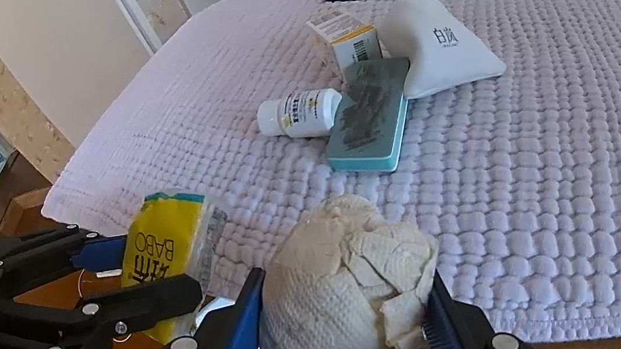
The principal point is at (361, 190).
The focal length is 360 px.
<question>Where in 3D space is the white pouch, relative to the camera? Use the camera axes x right, y up, z forward and give the answer in cm.</question>
<answer>(7.0, 9.8, 22.8)</answer>
<question>Taking the camera as the origin, where is the white pill bottle? Express it as x, y, z in cm along x right, y up, z forward.</question>
<answer>(-3.2, 5.5, 23.8)</answer>
